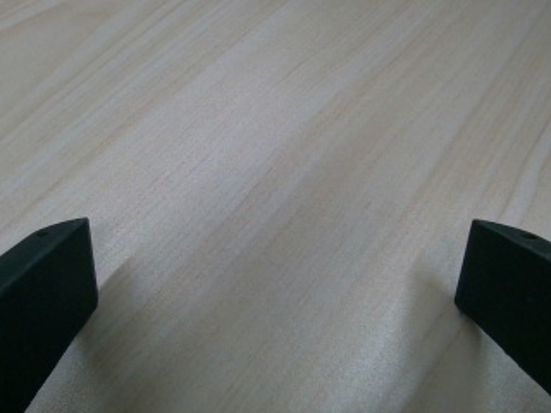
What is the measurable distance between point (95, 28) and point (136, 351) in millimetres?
126

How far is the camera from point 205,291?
0.102 m

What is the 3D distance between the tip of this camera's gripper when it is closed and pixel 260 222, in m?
0.005

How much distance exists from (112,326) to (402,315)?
78mm

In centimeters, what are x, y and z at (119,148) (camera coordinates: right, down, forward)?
(-5.2, -1.9, 12.0)

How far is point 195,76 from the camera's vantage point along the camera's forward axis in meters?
0.136

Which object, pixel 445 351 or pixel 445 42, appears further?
pixel 445 42

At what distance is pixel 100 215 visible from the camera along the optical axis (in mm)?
109

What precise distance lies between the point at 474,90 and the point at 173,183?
0.114 meters

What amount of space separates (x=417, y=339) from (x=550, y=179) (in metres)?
0.072

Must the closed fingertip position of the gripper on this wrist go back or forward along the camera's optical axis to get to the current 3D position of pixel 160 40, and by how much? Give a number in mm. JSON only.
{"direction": "forward", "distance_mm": 29}

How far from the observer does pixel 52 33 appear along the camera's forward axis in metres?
0.141

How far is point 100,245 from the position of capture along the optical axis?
105 millimetres

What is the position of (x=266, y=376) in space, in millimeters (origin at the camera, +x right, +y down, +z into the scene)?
(-3, 43, 94)

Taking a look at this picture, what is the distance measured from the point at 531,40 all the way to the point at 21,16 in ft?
0.678

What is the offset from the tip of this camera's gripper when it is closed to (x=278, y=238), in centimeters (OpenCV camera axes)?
(0.1, 0.2, -0.3)

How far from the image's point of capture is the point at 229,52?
143 millimetres

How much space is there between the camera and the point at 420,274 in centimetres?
10.9

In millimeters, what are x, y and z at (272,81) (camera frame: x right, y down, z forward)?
(-1, -46, 138)

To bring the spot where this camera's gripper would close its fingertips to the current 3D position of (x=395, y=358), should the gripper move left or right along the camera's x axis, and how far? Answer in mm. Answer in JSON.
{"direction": "right", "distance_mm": 31}

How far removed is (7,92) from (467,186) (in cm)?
16.2

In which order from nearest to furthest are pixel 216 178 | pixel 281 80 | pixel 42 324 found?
pixel 42 324
pixel 216 178
pixel 281 80

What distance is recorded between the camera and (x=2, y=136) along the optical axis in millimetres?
118

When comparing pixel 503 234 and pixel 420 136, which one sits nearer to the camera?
pixel 503 234

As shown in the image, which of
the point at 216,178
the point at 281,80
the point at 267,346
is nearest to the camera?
the point at 267,346

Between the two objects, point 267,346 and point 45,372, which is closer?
point 45,372

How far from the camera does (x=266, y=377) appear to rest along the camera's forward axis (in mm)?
94
